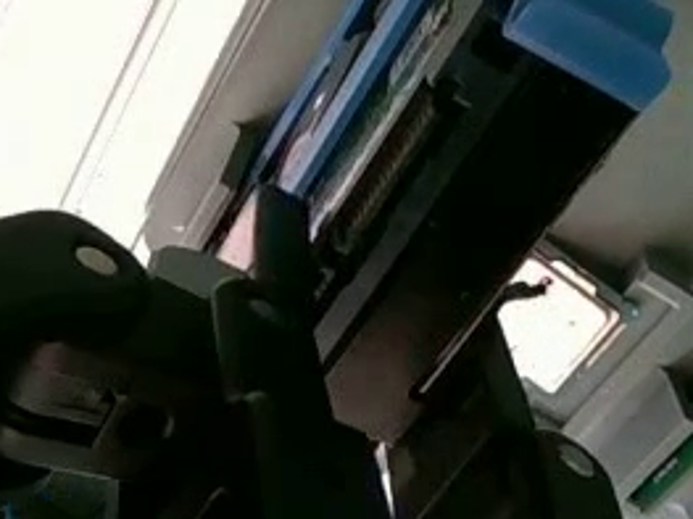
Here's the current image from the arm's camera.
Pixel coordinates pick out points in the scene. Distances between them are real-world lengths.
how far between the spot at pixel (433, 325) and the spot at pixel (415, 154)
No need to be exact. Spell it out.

two centimetres

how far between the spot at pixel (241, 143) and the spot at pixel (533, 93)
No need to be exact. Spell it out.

sixteen centimetres

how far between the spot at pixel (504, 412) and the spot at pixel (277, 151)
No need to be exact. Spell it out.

thirteen centimetres

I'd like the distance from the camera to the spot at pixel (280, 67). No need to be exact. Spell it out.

twenty-seven centimetres

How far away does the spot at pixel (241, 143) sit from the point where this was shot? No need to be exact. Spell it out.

twenty-seven centimetres

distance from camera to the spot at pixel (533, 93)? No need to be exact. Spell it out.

twelve centimetres

